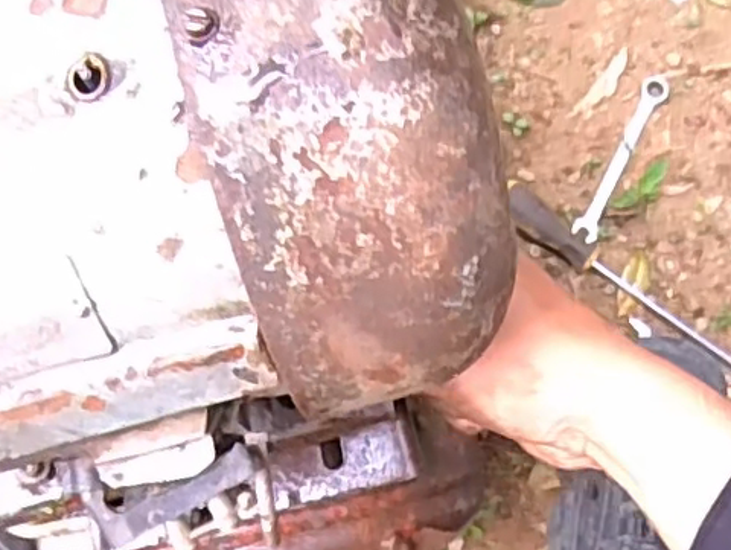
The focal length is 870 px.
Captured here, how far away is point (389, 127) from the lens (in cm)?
20.2

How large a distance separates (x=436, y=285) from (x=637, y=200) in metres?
0.521

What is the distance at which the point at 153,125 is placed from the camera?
20.8 centimetres

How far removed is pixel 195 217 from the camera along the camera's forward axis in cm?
21.3

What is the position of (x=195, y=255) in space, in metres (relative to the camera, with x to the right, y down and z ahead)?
(-0.041, -0.005, 0.215)

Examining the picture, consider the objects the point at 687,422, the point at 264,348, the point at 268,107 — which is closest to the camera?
the point at 268,107

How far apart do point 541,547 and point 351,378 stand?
1.579 ft

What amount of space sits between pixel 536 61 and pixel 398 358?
1.782 feet

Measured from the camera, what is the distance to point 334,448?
398 millimetres

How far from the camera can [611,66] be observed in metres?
0.719

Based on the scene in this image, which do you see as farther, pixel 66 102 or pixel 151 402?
pixel 151 402

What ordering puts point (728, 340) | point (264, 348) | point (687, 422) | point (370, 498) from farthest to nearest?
point (728, 340) > point (370, 498) > point (687, 422) > point (264, 348)

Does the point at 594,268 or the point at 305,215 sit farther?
the point at 594,268

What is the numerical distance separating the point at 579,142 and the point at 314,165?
55.1 centimetres

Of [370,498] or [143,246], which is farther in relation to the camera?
[370,498]

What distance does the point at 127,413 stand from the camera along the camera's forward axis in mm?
233

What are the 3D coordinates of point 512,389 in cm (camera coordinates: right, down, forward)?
(5.7, 4.4, 33.6)

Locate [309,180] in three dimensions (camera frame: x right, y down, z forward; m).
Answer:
(-0.013, -0.022, 0.203)

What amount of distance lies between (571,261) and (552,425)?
36.5cm

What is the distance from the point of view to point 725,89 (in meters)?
0.708

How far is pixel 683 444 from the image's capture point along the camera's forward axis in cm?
31.8

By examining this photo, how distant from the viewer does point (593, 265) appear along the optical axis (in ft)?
2.261
